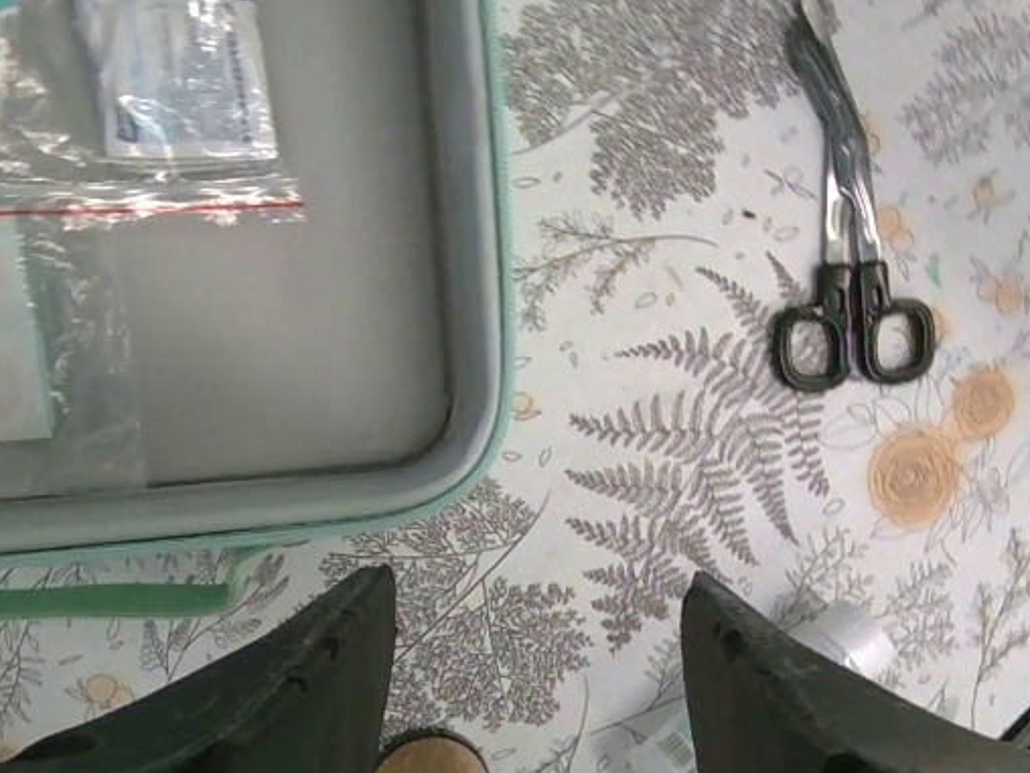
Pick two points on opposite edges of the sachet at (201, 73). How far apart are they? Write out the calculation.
Physical size ≈ 4.8 cm
Endpoints: (96, 76), (262, 72)
Size in pixels = √((262 − 96)² + (76 − 72)²) = 166 px
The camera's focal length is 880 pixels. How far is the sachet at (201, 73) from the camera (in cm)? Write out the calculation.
Distance from the camera = focal length × physical size ÷ size in pixels = 880 × 4.8 ÷ 166 = 25.4 cm
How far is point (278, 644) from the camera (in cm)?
10.7
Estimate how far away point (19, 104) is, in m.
0.248
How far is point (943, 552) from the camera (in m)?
0.351
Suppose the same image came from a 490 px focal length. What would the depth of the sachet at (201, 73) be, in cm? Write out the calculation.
Distance from the camera = focal length × physical size ÷ size in pixels = 490 × 4.8 ÷ 166 = 14.2 cm
